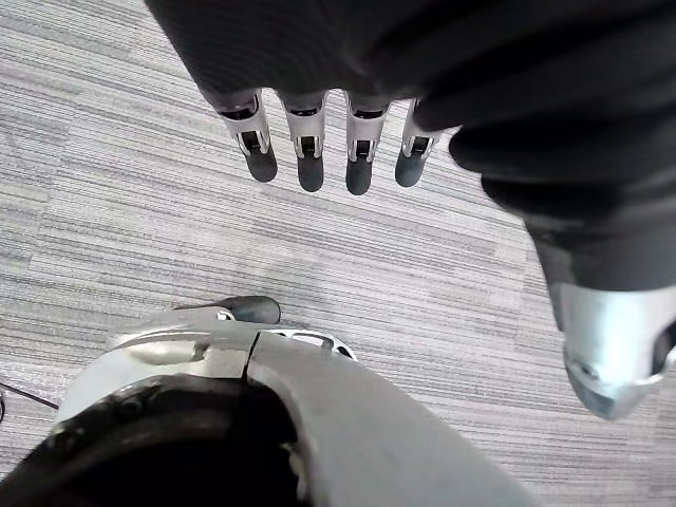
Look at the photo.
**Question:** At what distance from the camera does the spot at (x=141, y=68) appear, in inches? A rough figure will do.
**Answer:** roughly 21 in

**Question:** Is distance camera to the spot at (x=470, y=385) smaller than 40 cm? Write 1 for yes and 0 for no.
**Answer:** 0

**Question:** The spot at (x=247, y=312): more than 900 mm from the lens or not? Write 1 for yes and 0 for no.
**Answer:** 0

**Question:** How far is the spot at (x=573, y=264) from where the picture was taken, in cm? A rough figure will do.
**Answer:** roughly 7 cm

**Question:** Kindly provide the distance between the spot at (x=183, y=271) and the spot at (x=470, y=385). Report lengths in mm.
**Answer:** roughly 612 mm

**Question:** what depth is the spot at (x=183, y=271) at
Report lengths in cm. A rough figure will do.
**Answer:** roughly 55 cm

